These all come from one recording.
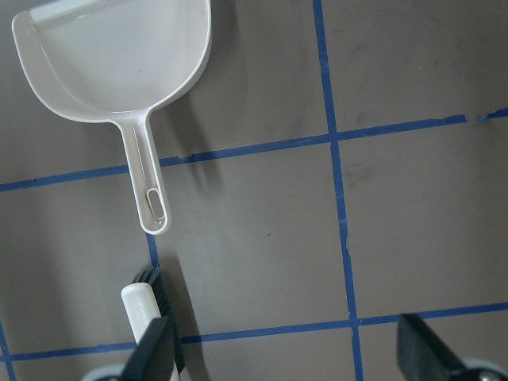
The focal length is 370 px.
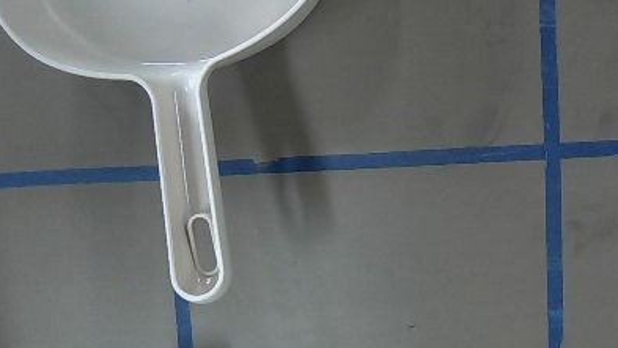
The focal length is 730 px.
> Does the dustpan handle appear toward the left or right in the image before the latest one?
left
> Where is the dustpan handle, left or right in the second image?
left
